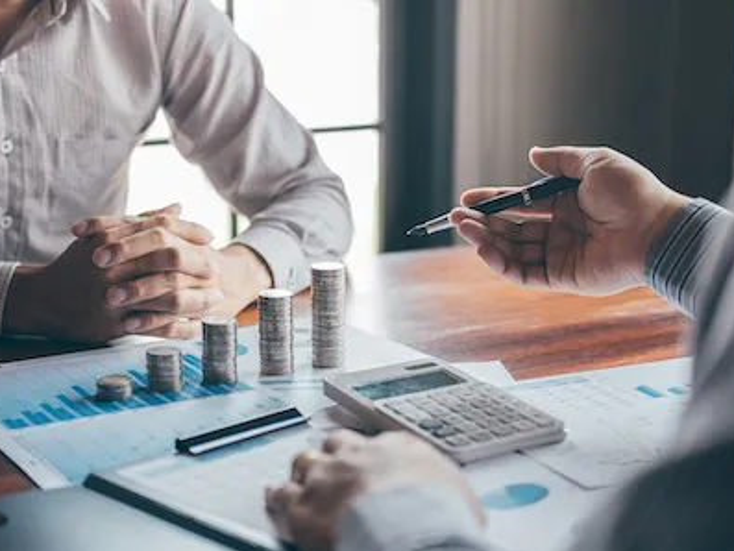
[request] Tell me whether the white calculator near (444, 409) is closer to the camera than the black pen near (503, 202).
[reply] yep
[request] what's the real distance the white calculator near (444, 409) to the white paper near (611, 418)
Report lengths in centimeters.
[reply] About 11.1 centimeters apart.
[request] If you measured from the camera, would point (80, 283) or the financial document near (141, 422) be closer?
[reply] It looks like the financial document near (141, 422) is nearer.
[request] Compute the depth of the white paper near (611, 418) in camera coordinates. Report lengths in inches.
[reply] 47.1 inches.
